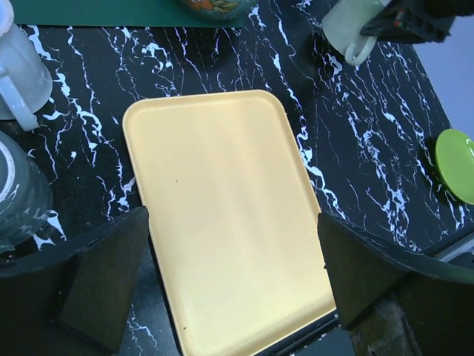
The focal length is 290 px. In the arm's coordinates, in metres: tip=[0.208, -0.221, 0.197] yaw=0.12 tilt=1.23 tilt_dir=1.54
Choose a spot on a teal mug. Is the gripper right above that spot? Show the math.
Teal mug: pixel (211, 12)
Going straight down, the gripper lands at: (168, 249)
Gap right in the image: about 0.023 m
Gap up in the image: about 0.305 m
Image right, in the arm's axes = (cos(yaw), sin(yaw)) = (cos(0.12), sin(0.12)) = (0.993, 0.120)
Image up, in the arm's axes = (-sin(yaw), cos(yaw)) = (-0.120, 0.993)
Move = gap right * image right + gap up * image up = 0.023 * (0.993, 0.120) + 0.305 * (-0.120, 0.993) = (-0.014, 0.306) m
Goal = tip + move = (0.208, -0.221) + (-0.014, 0.306) = (0.194, 0.085) m
Distance to move = sqrt((-0.014)^2 + 0.306^2) = 0.306 m
Lined up (within 0.02 m)? 0.306 >= 0.02, so no
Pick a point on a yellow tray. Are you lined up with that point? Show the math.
Yellow tray: pixel (227, 194)
Going straight down, the gripper lands at: (168, 249)
Gap right in the image: about 0.067 m
Gap up in the image: about 0.070 m
Image right, in the arm's axes = (cos(yaw), sin(yaw)) = (cos(0.12), sin(0.12)) = (0.993, 0.120)
Image up, in the arm's axes = (-sin(yaw), cos(yaw)) = (-0.120, 0.993)
Move = gap right * image right + gap up * image up = 0.067 * (0.993, 0.120) + 0.070 * (-0.120, 0.993) = (0.058, 0.078) m
Goal = tip + move = (0.208, -0.221) + (0.058, 0.078) = (0.266, -0.143) m
Distance to move = sqrt(0.058^2 + 0.078^2) = 0.097 m
Lined up (within 0.02 m)? 0.097 >= 0.02, so no
